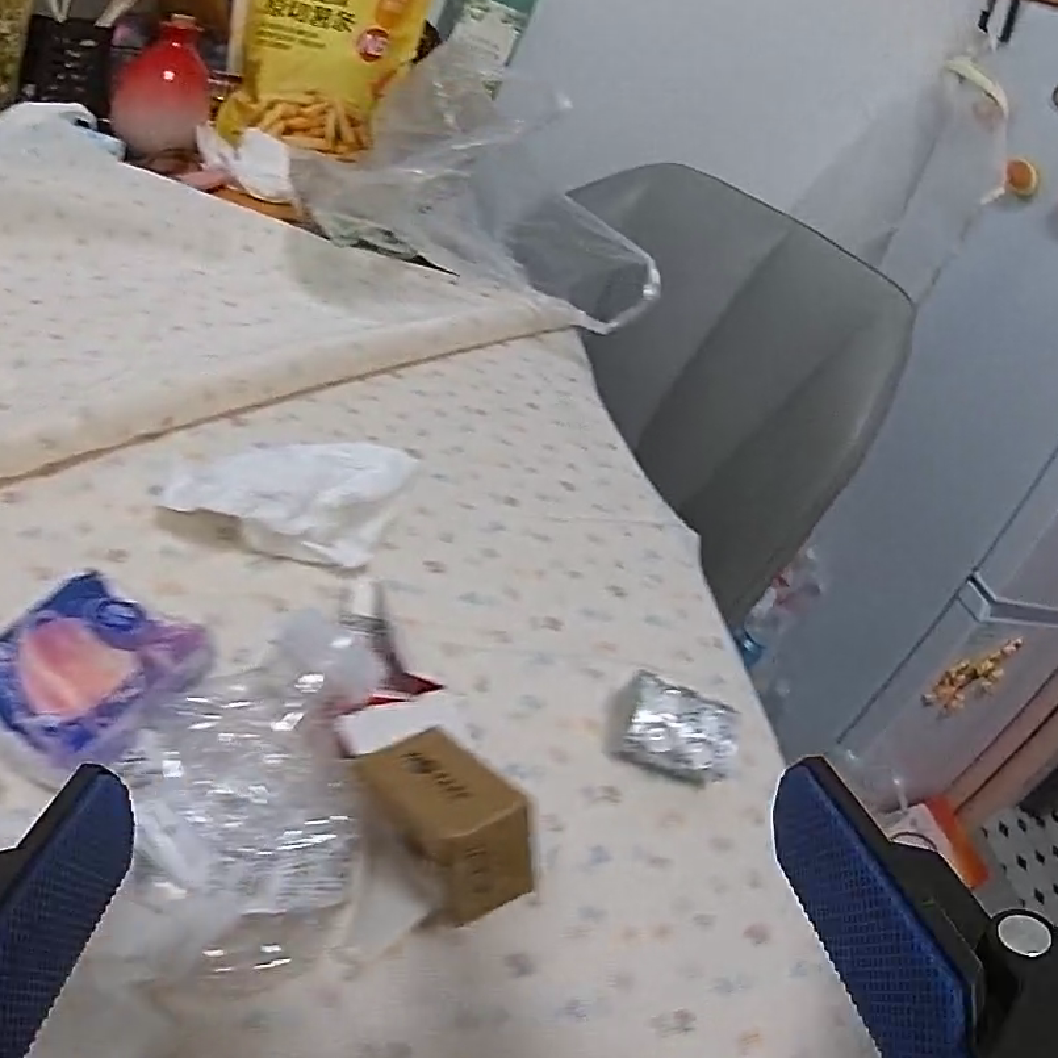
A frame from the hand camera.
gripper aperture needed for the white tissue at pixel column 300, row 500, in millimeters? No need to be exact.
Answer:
43 millimeters
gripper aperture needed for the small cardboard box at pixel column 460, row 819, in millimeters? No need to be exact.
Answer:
29 millimeters
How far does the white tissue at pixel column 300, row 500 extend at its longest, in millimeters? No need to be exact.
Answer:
86 millimeters
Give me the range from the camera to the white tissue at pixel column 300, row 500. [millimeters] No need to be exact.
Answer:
297 millimeters
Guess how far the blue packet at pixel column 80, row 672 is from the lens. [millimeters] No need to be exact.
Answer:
218 millimeters
